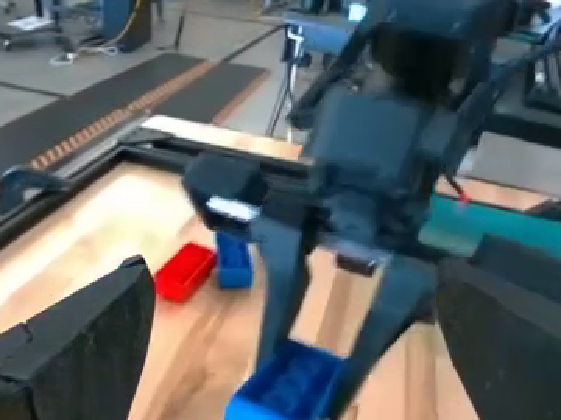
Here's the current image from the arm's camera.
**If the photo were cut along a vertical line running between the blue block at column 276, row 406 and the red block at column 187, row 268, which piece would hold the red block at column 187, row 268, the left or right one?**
left

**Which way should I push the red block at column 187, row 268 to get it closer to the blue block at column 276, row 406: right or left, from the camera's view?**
right

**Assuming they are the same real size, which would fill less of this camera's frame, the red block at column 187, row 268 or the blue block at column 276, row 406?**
the red block

